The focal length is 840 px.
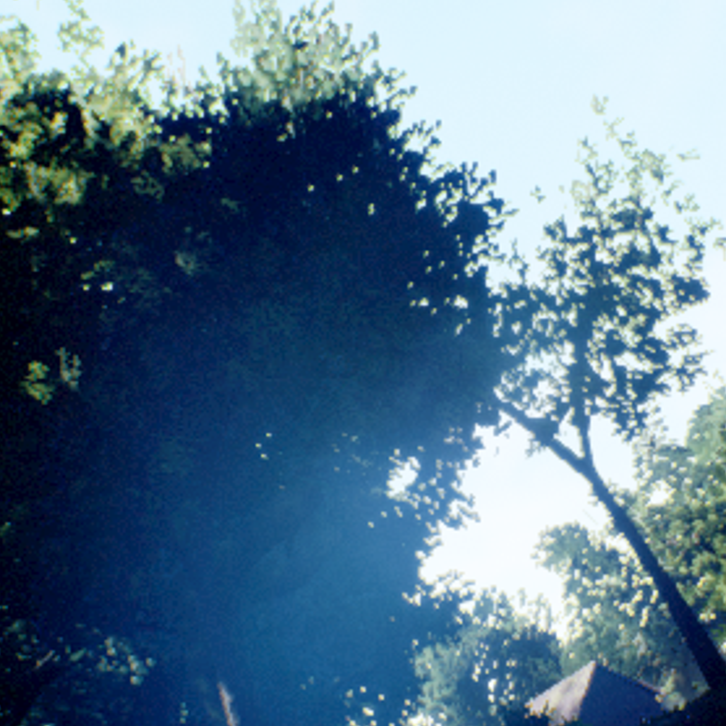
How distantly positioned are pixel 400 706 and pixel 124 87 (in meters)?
35.9

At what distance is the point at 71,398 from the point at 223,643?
8.16 m

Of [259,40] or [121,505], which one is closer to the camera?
[121,505]

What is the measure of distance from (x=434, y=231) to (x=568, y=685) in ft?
179

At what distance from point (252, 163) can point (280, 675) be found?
23.0m

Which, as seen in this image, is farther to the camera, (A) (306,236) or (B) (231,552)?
(B) (231,552)

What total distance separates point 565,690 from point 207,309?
2171 inches

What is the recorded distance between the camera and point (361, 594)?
126 feet

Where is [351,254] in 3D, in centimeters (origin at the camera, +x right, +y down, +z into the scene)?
(-20, -346, 2817)

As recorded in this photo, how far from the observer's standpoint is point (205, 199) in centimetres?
2755

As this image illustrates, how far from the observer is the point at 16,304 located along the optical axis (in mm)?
28698

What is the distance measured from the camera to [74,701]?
31271 mm

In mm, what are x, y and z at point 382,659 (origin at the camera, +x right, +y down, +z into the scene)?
(1296, 17120, 47155)

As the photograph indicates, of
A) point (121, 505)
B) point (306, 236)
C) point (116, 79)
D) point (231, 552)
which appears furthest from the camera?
point (231, 552)

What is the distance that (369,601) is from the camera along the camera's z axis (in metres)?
40.3

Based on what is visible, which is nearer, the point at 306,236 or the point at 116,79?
the point at 116,79

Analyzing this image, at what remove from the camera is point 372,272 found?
2951 cm

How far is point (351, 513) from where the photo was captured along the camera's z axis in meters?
42.3

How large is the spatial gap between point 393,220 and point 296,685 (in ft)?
85.3

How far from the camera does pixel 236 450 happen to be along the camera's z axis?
1132 inches

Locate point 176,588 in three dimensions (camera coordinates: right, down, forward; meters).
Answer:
(-6.59, 8.33, 31.17)

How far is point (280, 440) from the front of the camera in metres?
27.6

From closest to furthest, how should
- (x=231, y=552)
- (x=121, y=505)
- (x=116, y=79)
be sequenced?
(x=116, y=79), (x=121, y=505), (x=231, y=552)
